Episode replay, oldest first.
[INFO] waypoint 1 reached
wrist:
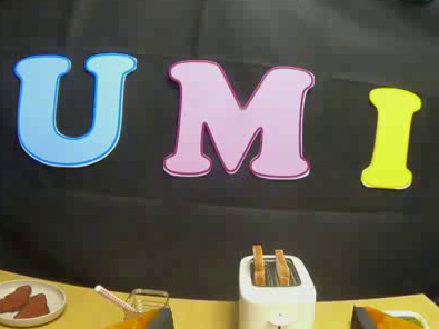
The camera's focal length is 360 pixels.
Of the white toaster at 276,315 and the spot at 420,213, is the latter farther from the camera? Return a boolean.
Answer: True
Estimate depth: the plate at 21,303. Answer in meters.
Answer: About 0.660 metres
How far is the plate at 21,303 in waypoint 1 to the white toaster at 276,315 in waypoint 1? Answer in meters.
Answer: About 0.554 metres
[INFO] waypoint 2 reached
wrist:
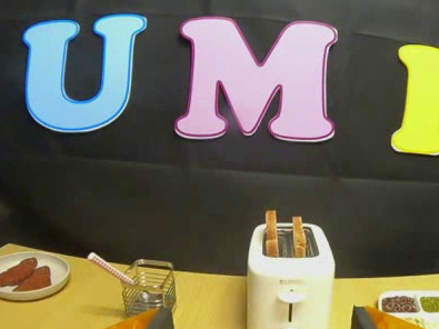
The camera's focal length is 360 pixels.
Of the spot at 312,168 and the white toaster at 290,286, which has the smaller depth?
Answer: The white toaster at 290,286
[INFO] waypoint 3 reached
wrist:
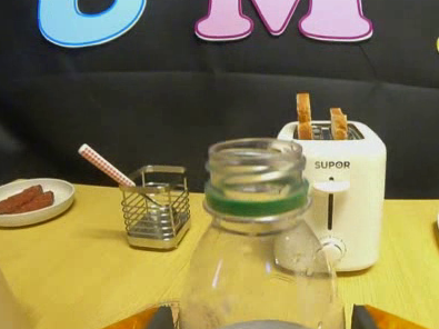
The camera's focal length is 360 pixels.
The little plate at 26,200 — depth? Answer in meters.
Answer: About 0.629 metres
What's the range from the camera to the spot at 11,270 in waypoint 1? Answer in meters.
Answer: About 0.911 metres
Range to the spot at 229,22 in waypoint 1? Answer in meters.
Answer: About 0.837 metres
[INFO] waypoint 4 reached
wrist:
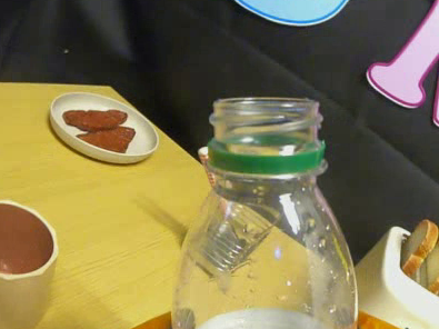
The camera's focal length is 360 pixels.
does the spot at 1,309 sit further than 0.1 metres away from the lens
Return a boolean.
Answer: True
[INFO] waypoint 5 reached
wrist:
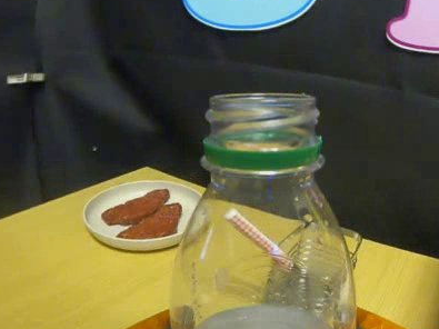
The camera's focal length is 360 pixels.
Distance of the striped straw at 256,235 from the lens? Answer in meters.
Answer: About 0.094 metres
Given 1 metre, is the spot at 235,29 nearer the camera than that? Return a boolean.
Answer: True
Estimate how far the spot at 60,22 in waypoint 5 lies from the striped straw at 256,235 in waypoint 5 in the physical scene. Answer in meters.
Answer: About 1.081 metres
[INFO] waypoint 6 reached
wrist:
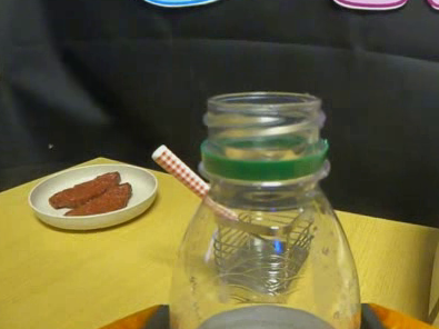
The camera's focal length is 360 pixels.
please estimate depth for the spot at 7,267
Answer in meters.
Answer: About 0.386 metres
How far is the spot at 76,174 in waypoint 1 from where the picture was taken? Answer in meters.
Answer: About 0.860 metres
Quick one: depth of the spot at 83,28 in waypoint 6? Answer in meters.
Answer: About 0.763 metres
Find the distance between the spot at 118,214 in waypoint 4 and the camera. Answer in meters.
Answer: About 0.507 metres
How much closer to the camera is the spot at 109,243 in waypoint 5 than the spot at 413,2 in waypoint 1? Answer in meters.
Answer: 0.312 metres
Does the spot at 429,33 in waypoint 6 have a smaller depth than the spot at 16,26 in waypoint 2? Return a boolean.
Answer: True
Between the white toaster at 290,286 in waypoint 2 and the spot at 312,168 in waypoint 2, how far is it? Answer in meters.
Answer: About 0.383 metres
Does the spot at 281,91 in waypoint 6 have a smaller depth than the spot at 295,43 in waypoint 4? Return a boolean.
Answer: True
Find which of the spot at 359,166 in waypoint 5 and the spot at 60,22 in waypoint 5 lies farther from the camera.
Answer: The spot at 60,22 in waypoint 5
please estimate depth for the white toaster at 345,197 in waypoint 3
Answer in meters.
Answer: About 0.345 metres
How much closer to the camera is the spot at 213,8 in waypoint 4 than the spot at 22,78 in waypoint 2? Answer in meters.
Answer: 0.115 metres
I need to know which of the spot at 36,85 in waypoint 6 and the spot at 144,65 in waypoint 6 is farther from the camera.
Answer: The spot at 36,85 in waypoint 6
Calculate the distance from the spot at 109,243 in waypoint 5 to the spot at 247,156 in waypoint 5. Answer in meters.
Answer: About 0.485 metres
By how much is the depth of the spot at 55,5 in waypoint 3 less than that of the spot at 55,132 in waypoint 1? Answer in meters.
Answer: 0.118 metres
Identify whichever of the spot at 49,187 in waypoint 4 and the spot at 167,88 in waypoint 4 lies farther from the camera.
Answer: The spot at 167,88 in waypoint 4
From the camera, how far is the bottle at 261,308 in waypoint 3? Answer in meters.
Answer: About 0.106 metres
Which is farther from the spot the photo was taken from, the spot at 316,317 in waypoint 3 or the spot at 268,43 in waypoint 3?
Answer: The spot at 268,43 in waypoint 3
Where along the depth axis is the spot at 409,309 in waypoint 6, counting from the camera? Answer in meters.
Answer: About 0.278 metres
